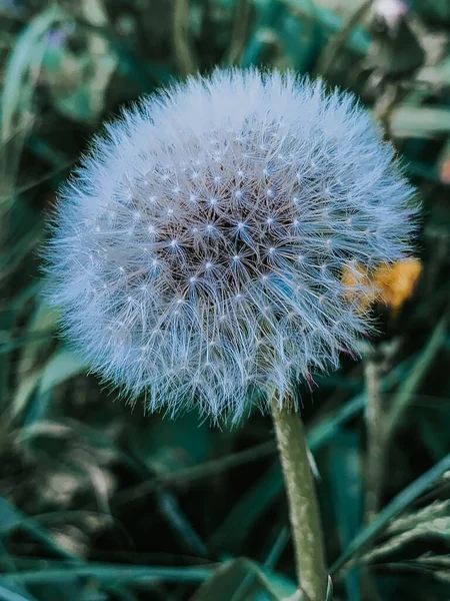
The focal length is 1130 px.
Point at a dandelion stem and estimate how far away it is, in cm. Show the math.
Position in the image: (301, 501)
Opposite edges: (275, 393), (317, 599)
Size in the image = √((317 − 275)² + (599 − 393)²) = 210 px
Actual size ≈ 2.7 cm
Distance = focal length × actual size ÷ size in the image = 1130 × 2.7 ÷ 210 = 14.5 cm
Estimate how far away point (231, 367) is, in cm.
13.6
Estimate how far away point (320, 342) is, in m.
0.138
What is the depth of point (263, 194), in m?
0.137
